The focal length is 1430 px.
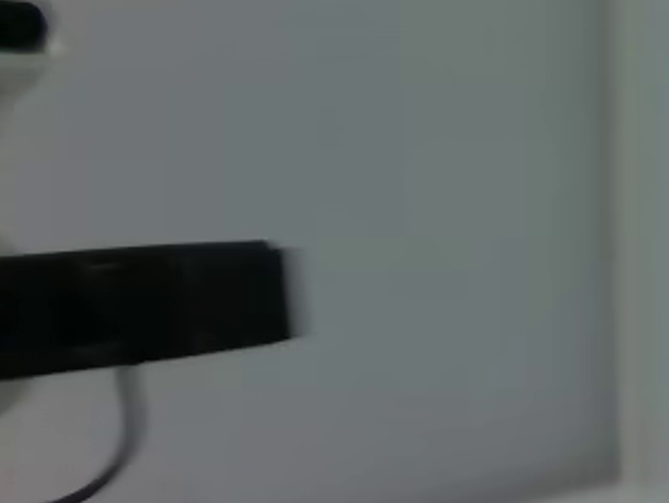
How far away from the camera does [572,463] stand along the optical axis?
93.4 cm

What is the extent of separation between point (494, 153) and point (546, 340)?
0.13m

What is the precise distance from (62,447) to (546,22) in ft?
1.23

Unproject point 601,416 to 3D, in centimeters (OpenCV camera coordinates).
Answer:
(17.6, 10.9, 94.0)

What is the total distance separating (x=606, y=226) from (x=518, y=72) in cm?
12.4

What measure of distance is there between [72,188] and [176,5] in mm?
112

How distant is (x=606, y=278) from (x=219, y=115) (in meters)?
0.28

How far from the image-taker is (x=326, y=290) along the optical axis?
0.85 meters

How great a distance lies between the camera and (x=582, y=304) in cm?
91.6

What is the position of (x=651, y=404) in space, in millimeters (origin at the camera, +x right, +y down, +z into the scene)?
(201, 98, 904)

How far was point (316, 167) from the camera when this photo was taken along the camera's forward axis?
2.722 feet

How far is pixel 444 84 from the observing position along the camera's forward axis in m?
0.85

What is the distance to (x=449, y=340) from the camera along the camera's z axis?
88.5 centimetres

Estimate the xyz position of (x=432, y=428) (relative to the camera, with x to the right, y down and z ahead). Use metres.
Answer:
(0.061, 0.110, 0.894)

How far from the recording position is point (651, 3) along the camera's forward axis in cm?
83.5

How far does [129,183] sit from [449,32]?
20.6 cm

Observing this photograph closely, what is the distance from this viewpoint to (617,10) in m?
0.88

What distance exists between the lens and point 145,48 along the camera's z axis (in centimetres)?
78.1
